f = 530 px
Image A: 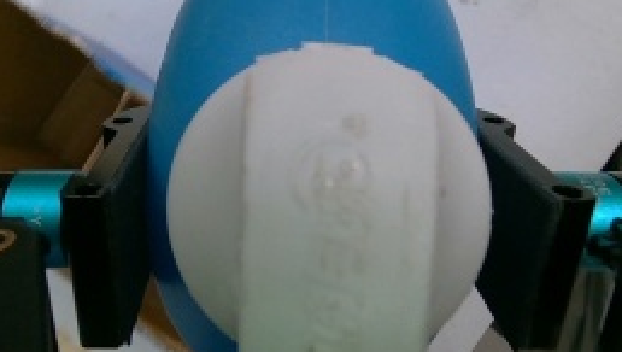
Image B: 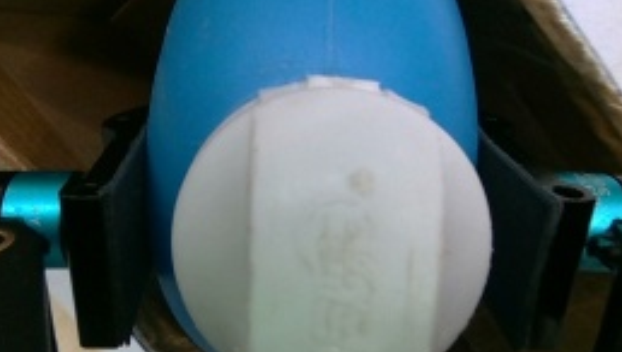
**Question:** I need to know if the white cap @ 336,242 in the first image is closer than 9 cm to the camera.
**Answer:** Yes

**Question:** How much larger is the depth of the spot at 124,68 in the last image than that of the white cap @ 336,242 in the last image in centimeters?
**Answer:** 14.9 cm more distance.

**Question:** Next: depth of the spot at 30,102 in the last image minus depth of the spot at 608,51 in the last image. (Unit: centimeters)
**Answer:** I'd say -14.1 cm.

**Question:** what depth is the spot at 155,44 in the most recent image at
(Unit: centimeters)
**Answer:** The camera is 25.0 cm from the spot at 155,44 in the most recent image.

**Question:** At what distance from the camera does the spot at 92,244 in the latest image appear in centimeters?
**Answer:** Somewhere near 7.5 cm.

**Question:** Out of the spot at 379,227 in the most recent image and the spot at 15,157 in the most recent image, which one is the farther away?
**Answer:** I think the spot at 15,157 in the most recent image.

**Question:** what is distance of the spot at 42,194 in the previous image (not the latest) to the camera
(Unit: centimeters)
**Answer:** I'd estimate 7.7 cm.

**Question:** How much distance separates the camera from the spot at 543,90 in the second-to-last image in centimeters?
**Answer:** It's about 43.0 cm away.

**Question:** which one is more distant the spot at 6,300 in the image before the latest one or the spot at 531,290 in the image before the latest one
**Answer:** The spot at 531,290 in the image before the latest one is the farther one.

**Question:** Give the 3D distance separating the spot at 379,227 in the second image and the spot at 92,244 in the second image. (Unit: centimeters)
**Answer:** It comes to 4.3 cm.

